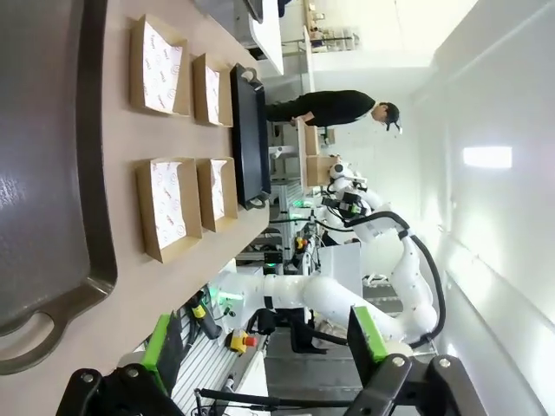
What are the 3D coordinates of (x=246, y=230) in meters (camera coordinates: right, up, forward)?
(-0.074, -0.049, 0.922)

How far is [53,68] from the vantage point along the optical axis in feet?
0.831

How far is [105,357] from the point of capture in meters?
0.321

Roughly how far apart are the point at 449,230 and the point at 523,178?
178.7 centimetres

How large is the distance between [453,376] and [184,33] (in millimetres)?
661

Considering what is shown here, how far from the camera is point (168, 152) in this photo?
0.515m

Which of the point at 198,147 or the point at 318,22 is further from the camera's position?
the point at 318,22

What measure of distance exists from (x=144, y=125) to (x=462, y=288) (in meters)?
3.981

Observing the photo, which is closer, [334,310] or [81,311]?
[81,311]

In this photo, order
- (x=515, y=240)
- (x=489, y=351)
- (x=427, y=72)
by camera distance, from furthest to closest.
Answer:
(x=427, y=72), (x=489, y=351), (x=515, y=240)

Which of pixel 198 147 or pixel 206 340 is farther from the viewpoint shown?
pixel 206 340

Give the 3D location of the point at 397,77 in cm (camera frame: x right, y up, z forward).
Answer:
(184.5, 200.9, 407.1)

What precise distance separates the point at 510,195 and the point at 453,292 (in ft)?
6.022

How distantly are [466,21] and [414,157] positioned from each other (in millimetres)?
2299

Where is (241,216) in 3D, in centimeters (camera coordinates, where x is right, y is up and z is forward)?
(-8.5, -0.5, 87.8)

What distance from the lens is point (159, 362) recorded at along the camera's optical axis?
98 mm

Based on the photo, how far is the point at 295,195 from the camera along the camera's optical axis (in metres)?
2.739

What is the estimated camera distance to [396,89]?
4.311m

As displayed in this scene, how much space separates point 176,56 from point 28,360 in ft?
1.605

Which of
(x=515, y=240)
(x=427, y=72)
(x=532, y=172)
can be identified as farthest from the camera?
(x=427, y=72)

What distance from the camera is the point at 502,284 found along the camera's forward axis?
241.8 cm

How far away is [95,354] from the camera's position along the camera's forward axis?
30.7 centimetres

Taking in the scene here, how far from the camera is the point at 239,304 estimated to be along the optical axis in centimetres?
101.7
